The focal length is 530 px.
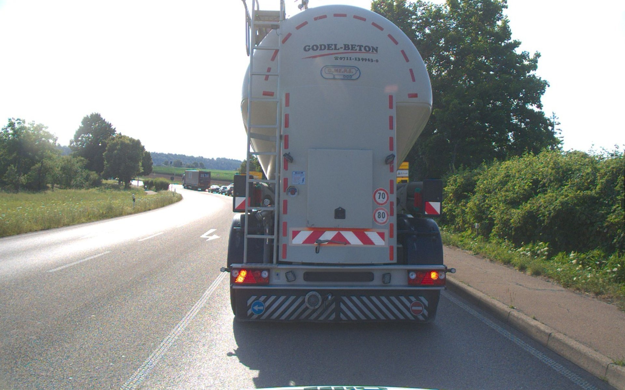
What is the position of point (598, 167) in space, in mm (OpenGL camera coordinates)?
(5658, 464, -10577)

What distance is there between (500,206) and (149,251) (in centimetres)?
881

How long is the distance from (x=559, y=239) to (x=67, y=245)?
12.1m

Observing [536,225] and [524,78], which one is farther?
[524,78]

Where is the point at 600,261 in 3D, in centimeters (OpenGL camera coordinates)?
(419, -99, -779)

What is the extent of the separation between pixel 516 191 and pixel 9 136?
258 ft

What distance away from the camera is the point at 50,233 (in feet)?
57.0

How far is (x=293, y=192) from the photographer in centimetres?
597

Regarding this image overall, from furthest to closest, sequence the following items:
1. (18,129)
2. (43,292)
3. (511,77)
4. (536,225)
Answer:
(18,129), (511,77), (536,225), (43,292)

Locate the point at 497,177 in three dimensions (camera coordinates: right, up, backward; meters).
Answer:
(5.11, 0.39, -14.91)

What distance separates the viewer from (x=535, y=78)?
84.4 ft

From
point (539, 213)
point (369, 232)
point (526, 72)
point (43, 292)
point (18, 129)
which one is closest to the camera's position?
point (369, 232)

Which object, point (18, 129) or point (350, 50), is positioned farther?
point (18, 129)

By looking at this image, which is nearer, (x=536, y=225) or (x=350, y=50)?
(x=350, y=50)

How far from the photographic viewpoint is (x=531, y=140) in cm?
2718

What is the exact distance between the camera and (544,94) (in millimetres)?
24936

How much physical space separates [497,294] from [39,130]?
7909 cm

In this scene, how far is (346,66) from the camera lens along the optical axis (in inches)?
241

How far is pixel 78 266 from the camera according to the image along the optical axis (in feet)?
34.0

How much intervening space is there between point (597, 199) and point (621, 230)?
1.18m

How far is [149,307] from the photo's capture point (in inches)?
274

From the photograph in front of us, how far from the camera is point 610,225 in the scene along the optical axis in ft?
30.5

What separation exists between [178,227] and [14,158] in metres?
66.5
